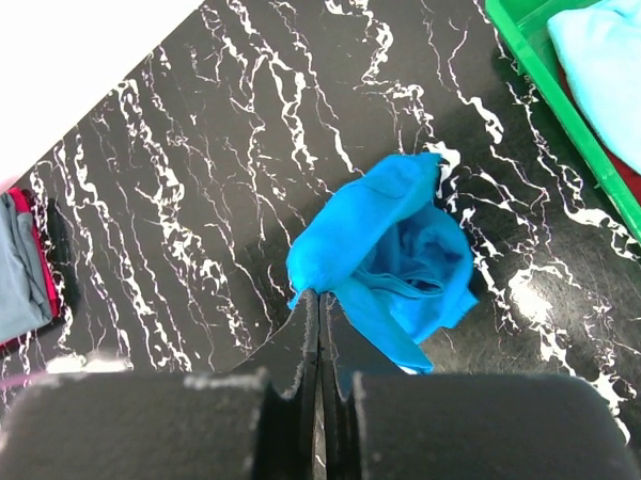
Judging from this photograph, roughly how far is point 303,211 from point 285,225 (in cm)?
2.8

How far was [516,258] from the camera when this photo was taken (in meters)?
0.39

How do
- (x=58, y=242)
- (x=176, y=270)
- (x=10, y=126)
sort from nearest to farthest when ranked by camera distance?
(x=176, y=270), (x=10, y=126), (x=58, y=242)

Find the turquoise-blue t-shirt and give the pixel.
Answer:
(388,253)

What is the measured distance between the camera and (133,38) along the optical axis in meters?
0.56

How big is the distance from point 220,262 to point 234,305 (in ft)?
0.19

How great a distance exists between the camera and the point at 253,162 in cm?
51.4

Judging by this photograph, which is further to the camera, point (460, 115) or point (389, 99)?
point (389, 99)

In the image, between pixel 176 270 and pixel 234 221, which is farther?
pixel 176 270

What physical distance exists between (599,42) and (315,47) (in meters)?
0.28

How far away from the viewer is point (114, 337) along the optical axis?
606 millimetres

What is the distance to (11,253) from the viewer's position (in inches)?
25.04

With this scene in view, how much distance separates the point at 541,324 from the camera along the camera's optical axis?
379mm

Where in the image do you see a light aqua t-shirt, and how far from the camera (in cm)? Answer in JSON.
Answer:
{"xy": [619, 73], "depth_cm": 31.3}

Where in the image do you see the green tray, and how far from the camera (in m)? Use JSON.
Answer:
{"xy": [534, 62], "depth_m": 0.331}

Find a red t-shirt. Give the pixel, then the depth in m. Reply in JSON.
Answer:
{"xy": [640, 190], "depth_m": 0.315}

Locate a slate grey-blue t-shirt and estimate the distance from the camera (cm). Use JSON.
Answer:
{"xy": [4, 269], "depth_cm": 64.4}

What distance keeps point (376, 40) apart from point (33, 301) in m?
0.61

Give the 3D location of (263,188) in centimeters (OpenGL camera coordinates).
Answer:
(-6.9, 6.3, -50.8)

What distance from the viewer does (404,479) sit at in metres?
0.03

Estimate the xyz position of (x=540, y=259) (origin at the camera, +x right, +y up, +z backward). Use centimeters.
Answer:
(20.2, -1.8, -38.1)

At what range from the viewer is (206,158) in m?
0.55
